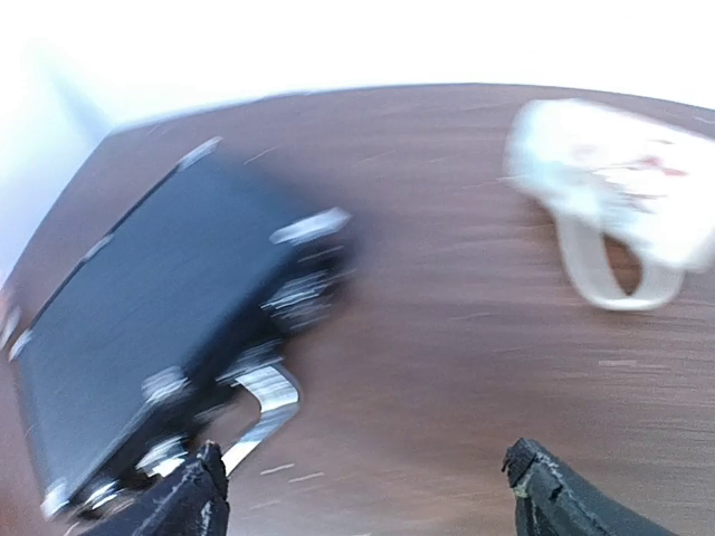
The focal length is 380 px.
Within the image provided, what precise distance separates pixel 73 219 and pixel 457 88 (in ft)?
1.969

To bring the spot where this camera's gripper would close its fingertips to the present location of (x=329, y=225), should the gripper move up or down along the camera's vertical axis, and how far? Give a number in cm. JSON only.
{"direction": "up", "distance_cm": 8.0}

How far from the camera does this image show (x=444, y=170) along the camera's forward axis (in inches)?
12.84

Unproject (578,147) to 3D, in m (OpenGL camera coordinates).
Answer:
(0.143, 0.078, -0.216)

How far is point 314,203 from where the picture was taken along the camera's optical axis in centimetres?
34.3

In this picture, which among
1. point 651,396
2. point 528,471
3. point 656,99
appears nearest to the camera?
point 528,471

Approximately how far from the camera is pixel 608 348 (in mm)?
205

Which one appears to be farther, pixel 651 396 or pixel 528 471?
pixel 651 396

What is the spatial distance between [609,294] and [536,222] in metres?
0.081

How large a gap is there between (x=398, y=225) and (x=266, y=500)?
0.228 m

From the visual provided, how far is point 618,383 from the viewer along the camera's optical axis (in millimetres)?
191

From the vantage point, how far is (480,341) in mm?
234

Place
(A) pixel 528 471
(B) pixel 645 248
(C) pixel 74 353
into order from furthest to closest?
(C) pixel 74 353 > (B) pixel 645 248 > (A) pixel 528 471

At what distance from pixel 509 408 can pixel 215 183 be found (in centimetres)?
28.0

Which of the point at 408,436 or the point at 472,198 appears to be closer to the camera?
the point at 408,436

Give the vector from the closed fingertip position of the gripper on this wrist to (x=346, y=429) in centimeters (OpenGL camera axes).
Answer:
(-1.2, -4.9, -13.2)

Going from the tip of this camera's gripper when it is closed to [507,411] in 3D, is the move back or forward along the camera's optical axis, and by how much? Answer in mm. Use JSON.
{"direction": "forward", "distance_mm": 113}

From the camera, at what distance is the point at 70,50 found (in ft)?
1.667

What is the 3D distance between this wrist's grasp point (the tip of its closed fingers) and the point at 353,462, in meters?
0.136

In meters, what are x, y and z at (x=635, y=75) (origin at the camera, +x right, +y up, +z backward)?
(0.309, 0.216, -0.315)

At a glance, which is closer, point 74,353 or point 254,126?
point 74,353

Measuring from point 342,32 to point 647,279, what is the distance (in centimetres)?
41.7

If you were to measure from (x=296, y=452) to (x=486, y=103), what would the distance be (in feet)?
1.224

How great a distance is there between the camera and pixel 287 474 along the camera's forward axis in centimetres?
21.5

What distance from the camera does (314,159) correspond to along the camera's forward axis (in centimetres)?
38.2

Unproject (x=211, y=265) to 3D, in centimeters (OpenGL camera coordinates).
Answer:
(-10.4, 0.0, -24.6)

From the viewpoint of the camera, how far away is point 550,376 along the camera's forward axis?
208 mm
